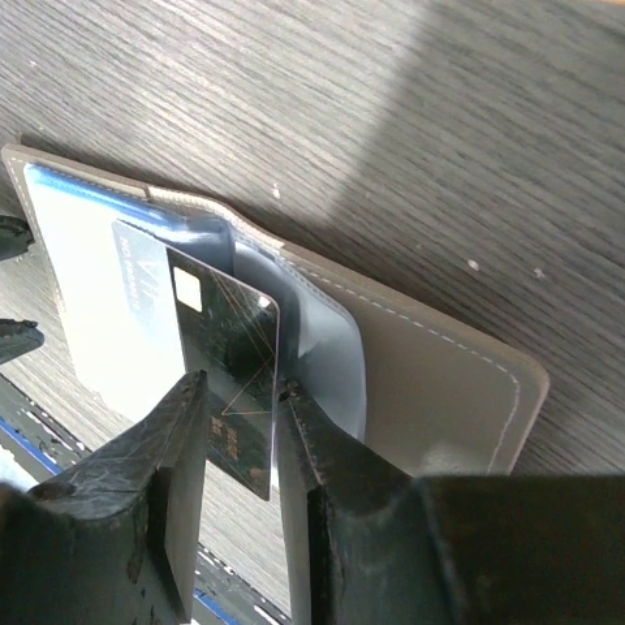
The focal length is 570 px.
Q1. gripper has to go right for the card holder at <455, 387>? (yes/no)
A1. Yes.

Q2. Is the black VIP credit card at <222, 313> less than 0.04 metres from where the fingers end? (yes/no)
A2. Yes.

